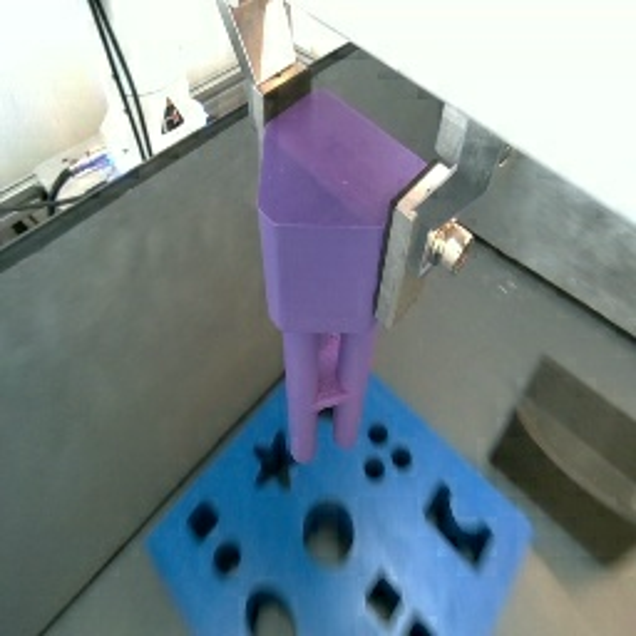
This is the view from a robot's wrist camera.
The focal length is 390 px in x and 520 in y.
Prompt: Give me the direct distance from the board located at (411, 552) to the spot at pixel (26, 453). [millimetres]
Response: 321

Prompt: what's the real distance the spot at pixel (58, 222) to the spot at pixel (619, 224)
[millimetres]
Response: 615

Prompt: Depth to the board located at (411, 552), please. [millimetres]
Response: 308

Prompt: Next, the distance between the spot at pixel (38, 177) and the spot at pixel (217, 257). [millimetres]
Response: 471

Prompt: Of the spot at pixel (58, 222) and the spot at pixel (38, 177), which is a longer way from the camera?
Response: spot at pixel (38, 177)

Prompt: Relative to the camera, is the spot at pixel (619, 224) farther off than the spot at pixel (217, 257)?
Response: Yep.

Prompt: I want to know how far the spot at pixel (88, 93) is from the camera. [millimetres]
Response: 704

